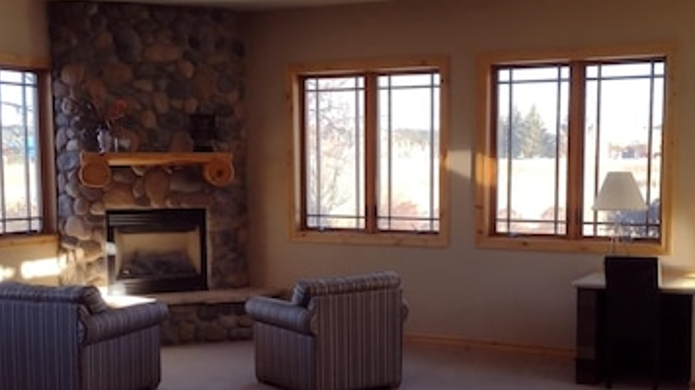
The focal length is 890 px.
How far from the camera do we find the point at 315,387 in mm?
5732

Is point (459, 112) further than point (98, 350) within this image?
Yes

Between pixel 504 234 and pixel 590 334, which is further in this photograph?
pixel 504 234

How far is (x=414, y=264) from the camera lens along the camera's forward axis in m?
7.76

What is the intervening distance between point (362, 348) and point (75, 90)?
11.8ft

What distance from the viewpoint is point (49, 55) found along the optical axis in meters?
7.88

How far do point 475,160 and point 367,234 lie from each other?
48.4 inches

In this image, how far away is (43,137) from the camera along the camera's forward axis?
7.93 m

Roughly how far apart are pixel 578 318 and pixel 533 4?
262cm

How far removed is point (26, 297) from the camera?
563cm

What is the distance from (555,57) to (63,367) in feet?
14.2

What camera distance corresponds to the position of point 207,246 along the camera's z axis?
8.26m

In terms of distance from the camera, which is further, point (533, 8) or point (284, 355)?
point (533, 8)

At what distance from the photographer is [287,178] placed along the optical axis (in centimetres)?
836

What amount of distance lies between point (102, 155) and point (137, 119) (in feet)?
1.62

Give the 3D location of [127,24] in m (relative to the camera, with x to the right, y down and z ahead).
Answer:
(-1.88, -1.47, 7.91)

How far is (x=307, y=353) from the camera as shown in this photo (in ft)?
18.9

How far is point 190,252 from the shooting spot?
8250mm

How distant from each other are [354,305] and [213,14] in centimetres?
360

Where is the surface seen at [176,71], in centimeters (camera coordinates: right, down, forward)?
(-151, -109, 809)

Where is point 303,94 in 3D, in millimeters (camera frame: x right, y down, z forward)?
(-401, -931, 8381)
